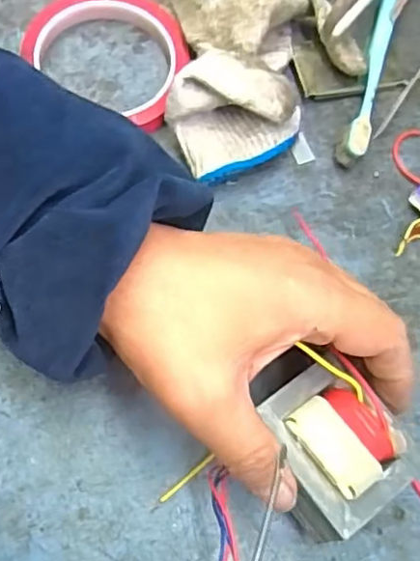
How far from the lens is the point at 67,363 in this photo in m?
0.25

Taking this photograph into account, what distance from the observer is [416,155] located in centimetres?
39.4

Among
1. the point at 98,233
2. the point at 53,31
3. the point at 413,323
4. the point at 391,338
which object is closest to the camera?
the point at 98,233

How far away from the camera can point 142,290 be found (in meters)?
0.25

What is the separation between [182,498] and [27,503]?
77mm

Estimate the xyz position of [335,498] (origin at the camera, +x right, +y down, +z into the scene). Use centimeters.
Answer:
(5.4, 9.4, 26.3)

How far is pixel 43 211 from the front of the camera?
24.7 cm

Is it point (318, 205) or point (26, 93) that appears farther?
point (318, 205)

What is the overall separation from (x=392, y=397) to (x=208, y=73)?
0.19 meters

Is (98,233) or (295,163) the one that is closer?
(98,233)

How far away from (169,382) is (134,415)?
0.278ft

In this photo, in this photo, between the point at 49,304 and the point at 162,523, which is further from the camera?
the point at 162,523

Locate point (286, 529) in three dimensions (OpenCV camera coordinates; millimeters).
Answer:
(38, 124, 301)

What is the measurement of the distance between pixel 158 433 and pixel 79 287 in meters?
0.11

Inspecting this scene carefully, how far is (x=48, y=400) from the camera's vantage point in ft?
1.02

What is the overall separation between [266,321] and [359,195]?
0.16m

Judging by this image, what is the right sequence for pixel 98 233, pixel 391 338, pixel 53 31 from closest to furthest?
pixel 98 233 → pixel 391 338 → pixel 53 31

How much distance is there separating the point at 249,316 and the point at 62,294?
74mm

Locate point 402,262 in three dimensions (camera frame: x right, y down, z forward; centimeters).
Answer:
(10.8, -0.9, 36.6)

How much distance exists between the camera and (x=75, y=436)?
12.06 inches

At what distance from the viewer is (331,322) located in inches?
9.91

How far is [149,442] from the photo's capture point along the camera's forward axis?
1.019ft

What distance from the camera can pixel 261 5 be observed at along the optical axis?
1.239 feet
